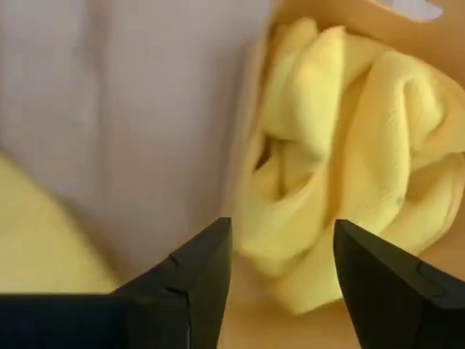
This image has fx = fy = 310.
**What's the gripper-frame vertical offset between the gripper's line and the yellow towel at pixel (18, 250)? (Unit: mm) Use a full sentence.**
In the wrist camera image, the vertical offset of the yellow towel at pixel (18, 250) from the gripper's pointing line is 27 mm down.

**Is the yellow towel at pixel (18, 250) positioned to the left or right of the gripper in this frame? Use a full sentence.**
Measured against the claw, the yellow towel at pixel (18, 250) lies left.

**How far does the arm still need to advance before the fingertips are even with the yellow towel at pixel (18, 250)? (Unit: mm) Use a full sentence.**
The yellow towel at pixel (18, 250) lies ahead of the gripper tips, along the gripper axis, by 25 mm.

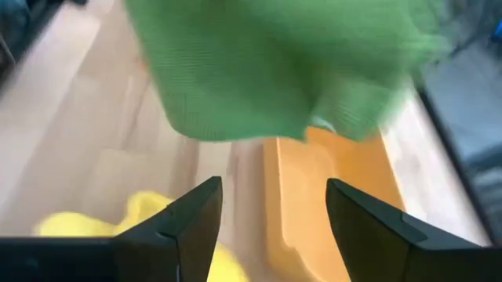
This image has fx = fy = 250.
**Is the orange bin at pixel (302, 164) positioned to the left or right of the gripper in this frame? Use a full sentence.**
Measured against the claw, the orange bin at pixel (302, 164) lies right.

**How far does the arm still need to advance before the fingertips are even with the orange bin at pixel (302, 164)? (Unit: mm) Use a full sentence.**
The orange bin at pixel (302, 164) lies ahead of the gripper tips, along the gripper axis, by 207 mm.

